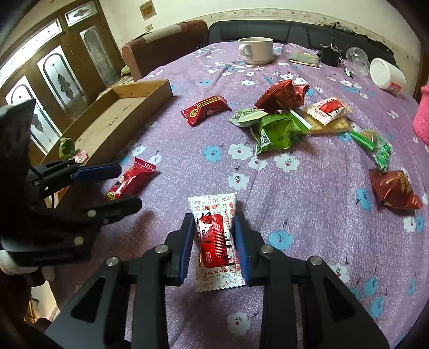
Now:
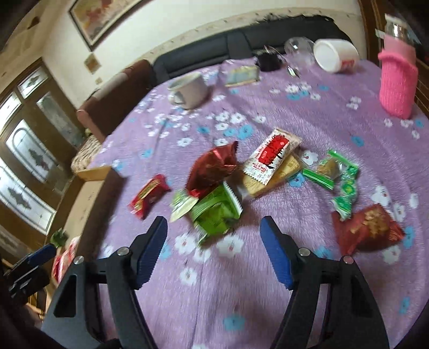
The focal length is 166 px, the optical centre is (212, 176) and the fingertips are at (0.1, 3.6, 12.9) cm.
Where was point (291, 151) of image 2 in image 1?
[344, 115]
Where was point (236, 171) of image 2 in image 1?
[300, 110]
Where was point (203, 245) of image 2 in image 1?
[261, 155]
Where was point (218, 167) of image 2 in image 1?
[293, 94]
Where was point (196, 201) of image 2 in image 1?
[265, 114]
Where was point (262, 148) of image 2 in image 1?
[322, 102]
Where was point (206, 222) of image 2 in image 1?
[271, 133]
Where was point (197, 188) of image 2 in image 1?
[265, 108]
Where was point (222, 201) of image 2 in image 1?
[292, 118]
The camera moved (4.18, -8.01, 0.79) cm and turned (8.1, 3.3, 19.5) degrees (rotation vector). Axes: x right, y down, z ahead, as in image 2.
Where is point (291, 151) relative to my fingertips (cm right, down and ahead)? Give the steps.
In image 1: (344, 115)
Lens distortion: too large to triangulate
Estimated depth ~ 16.8 cm
Right of the camera ~ 8.8 cm
Down from the camera ~ -2.8 cm
Offset = (right, down, depth) - fingertips = (8.8, -2.8, 16.8) - (0.1, 3.6, 12.9) = (8.7, -6.4, 3.9) cm
Between the fingers? no
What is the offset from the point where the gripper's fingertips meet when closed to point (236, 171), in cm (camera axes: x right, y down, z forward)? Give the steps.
In image 1: (300, 110)
Lens distortion: too large to triangulate
Estimated depth ~ 18.4 cm
Right of the camera = (x - centre x) * depth / focal length = (236 - 212) * 18.4 / 166 = 2.7 cm
Down from the camera = (y - centre y) * depth / focal length = (171 - 176) * 18.4 / 166 = -0.6 cm
Offset = (right, down, depth) - fingertips = (2.7, -0.6, 18.4) - (0.1, 3.6, 12.9) = (2.6, -4.2, 5.5) cm
Between the fingers? no
